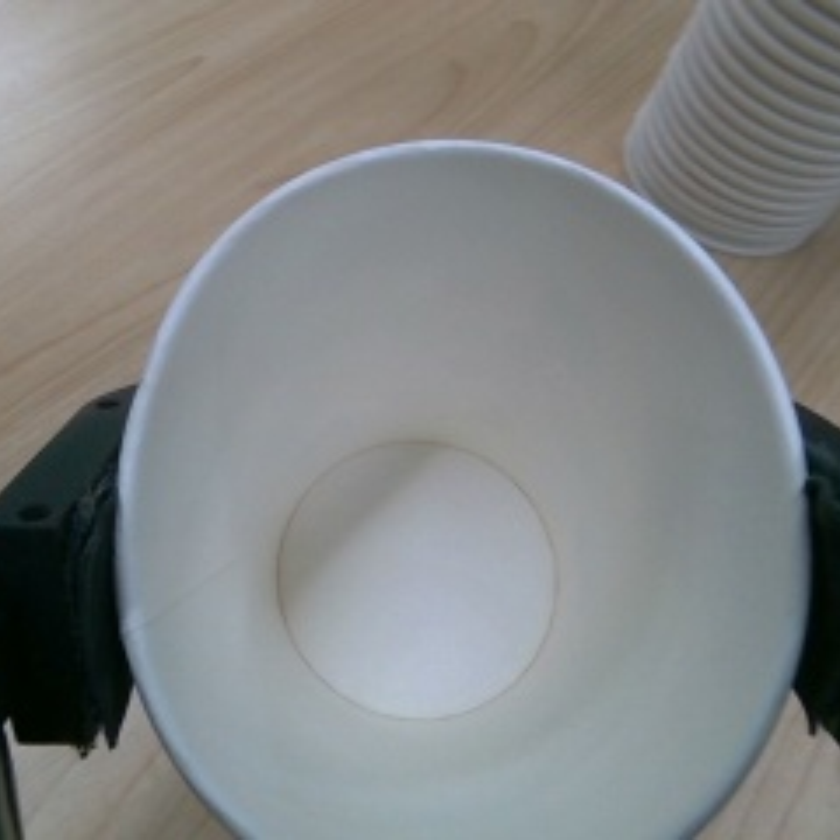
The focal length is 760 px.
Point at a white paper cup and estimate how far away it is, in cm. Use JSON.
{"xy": [456, 509], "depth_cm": 14.1}
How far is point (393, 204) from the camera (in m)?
0.09
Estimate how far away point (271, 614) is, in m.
0.12
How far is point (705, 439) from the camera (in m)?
0.09
